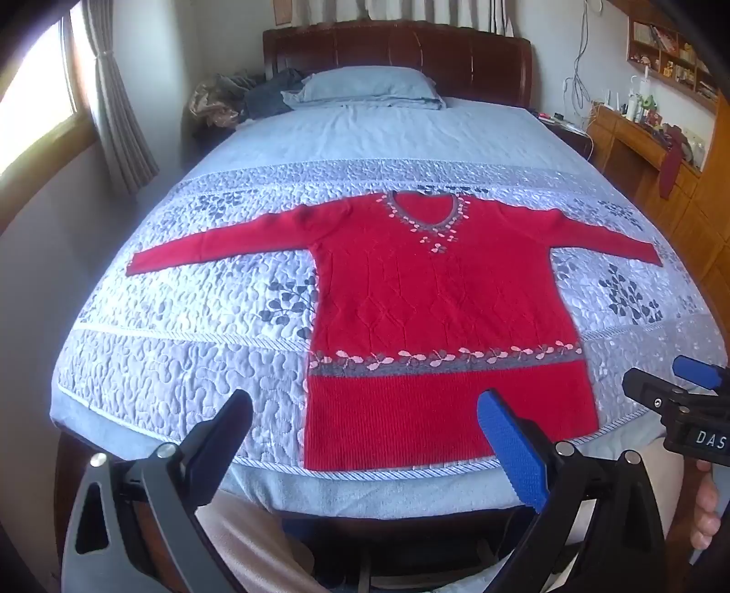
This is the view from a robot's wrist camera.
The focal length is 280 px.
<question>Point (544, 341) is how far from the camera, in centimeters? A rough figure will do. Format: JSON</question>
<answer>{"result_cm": 35}</answer>
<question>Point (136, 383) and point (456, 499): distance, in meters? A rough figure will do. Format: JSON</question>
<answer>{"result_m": 0.46}</answer>
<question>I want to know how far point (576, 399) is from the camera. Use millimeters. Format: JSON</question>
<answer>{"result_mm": 288}</answer>
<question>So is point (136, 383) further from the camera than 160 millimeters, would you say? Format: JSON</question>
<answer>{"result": true}</answer>
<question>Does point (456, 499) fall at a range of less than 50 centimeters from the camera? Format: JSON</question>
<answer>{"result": true}</answer>
